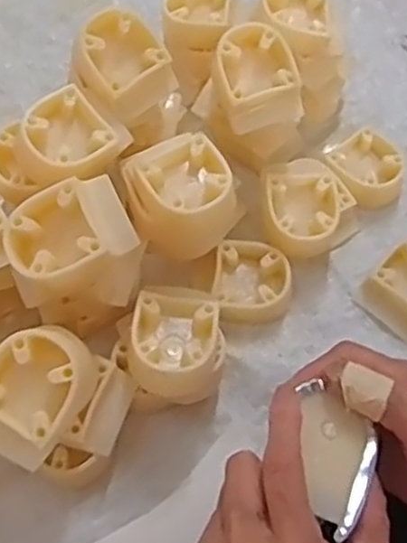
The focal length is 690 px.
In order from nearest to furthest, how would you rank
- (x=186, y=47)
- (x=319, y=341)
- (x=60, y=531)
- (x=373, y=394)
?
(x=373, y=394)
(x=60, y=531)
(x=319, y=341)
(x=186, y=47)

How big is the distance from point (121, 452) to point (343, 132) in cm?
27.3

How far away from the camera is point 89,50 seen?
391 mm

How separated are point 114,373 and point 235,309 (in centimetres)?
8.5

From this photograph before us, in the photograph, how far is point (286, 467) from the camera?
1.035ft

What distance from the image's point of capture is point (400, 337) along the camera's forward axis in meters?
0.437

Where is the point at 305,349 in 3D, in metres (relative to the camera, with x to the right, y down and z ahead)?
(0.062, 0.047, 0.431)

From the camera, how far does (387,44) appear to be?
542 mm

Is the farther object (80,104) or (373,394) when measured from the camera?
(80,104)

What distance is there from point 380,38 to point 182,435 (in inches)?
13.84

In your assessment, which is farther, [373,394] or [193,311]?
[193,311]

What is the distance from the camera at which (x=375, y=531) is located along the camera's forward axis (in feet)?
1.097

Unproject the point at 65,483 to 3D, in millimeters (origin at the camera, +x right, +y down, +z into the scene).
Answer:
(-74, 113, 381)

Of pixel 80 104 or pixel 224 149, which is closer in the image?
pixel 80 104

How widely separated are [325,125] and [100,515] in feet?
0.997

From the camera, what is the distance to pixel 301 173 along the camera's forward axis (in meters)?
0.452

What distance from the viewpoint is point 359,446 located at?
13.68 inches

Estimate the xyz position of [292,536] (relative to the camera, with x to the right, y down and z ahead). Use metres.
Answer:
(0.037, 0.110, 0.300)

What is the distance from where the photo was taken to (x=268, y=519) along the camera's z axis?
31.2cm

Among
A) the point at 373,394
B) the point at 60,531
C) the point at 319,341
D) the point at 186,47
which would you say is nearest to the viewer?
the point at 373,394

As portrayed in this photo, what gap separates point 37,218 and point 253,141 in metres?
0.183

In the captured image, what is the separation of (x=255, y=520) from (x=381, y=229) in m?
0.232

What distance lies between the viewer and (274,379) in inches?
16.60
